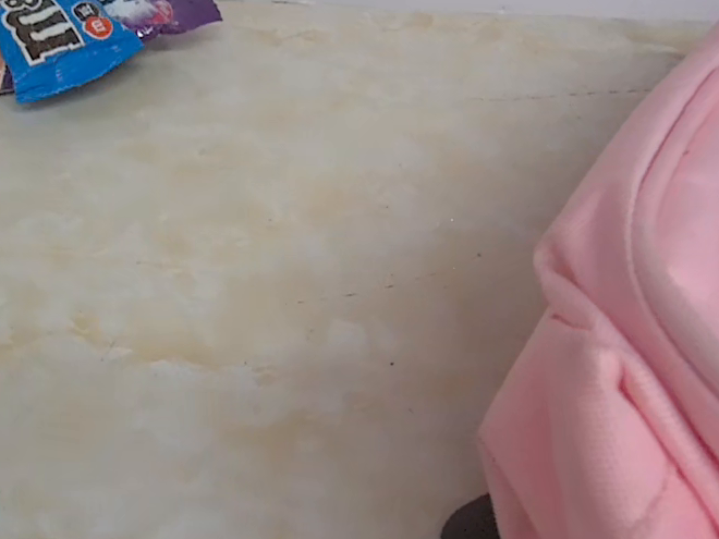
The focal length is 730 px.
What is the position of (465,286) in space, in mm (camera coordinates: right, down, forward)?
(33, 7, 266)

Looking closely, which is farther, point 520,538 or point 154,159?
point 154,159

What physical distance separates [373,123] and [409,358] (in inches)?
5.28

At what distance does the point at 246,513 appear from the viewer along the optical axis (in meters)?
0.186

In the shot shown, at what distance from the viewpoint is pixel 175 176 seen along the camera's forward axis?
0.961 ft

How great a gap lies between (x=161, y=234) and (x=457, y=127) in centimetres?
14.4

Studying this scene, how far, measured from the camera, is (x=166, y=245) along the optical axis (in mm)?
262

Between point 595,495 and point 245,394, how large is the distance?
123mm

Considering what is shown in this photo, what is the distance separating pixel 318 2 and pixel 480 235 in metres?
0.240

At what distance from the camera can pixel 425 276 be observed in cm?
26.7

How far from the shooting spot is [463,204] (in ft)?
0.993

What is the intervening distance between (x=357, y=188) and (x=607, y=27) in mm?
206

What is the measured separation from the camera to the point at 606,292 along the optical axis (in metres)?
0.135

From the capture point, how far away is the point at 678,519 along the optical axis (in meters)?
0.110

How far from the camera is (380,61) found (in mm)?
387

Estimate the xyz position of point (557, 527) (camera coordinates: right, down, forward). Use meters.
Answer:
(0.031, 0.040, 0.126)

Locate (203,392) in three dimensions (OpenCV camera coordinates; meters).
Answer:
(-0.047, 0.035, 0.213)

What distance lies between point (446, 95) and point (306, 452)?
0.690 feet

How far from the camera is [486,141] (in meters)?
0.340
